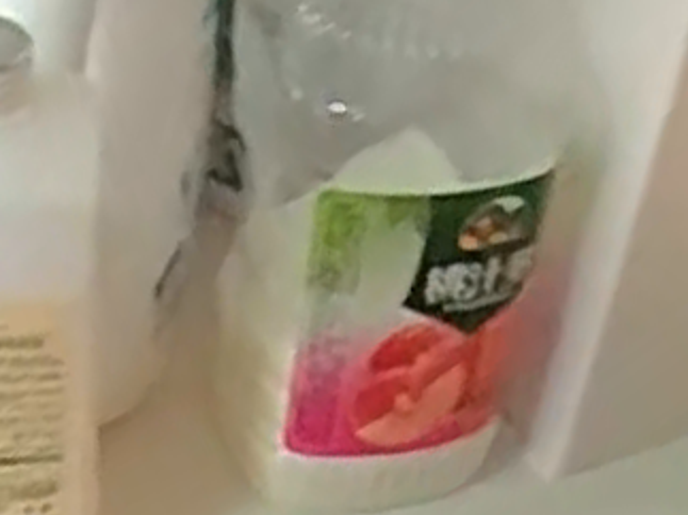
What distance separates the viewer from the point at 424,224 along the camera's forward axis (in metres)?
0.555

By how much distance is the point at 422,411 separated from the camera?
0.615 metres

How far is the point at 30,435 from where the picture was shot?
0.524 m

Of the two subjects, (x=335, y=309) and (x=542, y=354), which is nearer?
(x=335, y=309)

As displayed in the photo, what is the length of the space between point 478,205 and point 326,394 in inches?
3.78

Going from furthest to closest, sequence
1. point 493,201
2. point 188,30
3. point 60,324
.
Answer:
point 188,30, point 493,201, point 60,324

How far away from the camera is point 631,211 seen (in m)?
0.606

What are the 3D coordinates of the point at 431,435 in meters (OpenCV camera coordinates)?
(0.035, 0.071, 0.625)

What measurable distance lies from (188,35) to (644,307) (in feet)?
0.702

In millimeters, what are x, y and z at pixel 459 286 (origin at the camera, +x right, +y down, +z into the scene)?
(42, 11, 580)

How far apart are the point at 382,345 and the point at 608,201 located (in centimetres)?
10.3

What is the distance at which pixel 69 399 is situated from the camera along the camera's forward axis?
20.46 inches

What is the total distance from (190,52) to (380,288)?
131mm

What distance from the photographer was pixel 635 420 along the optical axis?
682 mm

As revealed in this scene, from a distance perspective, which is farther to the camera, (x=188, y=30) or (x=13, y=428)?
(x=188, y=30)

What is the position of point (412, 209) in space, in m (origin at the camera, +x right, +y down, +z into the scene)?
(0.023, -0.017, 0.548)

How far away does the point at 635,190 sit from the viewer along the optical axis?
1.973 feet

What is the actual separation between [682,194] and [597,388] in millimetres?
94

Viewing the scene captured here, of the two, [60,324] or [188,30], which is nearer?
[60,324]

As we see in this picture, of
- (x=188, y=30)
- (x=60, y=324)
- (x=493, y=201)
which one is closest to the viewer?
(x=60, y=324)

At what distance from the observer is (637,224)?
0.612 m

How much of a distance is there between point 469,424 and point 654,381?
0.092 meters

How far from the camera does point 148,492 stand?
68.6 cm
